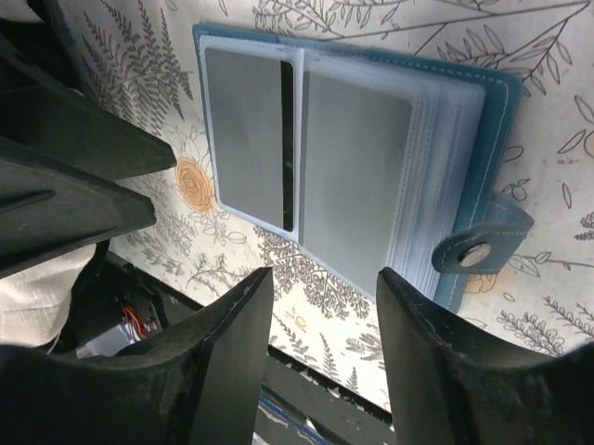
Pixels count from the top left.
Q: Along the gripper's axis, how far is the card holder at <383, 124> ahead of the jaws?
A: 3.8 cm
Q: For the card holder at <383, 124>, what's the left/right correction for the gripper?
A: right by 2.1 cm
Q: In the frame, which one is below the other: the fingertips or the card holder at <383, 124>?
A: the fingertips
